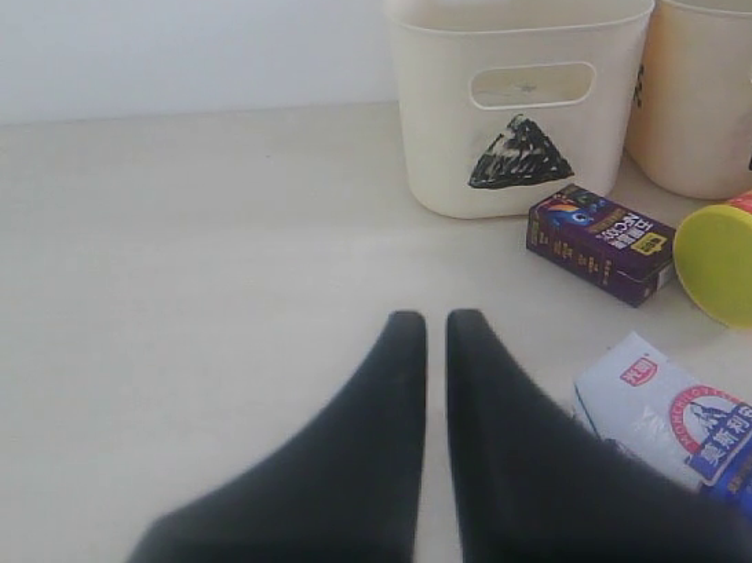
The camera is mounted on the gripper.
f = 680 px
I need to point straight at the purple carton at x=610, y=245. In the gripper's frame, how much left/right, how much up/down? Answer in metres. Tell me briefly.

Move the gripper 0.100m to the right and 0.092m down.

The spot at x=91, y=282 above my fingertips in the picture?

Yes.

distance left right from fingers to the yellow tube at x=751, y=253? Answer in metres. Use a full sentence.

The off-center distance of the yellow tube at x=751, y=253 from the gripper centerline is 0.156m to the right.

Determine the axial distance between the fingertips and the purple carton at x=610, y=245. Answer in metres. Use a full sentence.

To be level with the purple carton at x=610, y=245, the gripper must still advance 0.264m.

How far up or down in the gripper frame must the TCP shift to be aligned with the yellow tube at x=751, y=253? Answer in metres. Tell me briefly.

You'd move 0.073m down.

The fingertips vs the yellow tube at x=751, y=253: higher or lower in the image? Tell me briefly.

In the image, the fingertips appear lower than the yellow tube at x=751, y=253.

